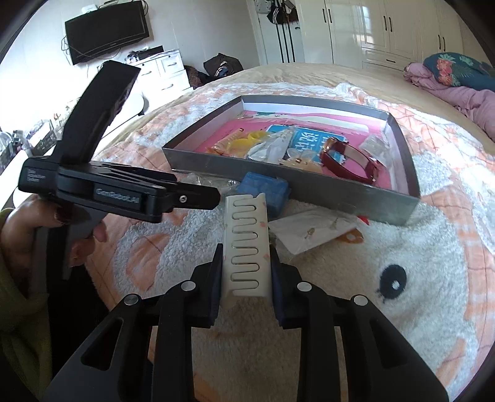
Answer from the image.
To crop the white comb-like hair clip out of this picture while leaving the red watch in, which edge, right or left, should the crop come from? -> Left
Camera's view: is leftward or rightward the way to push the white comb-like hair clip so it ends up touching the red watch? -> Rightward
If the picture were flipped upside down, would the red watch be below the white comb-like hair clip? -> Yes
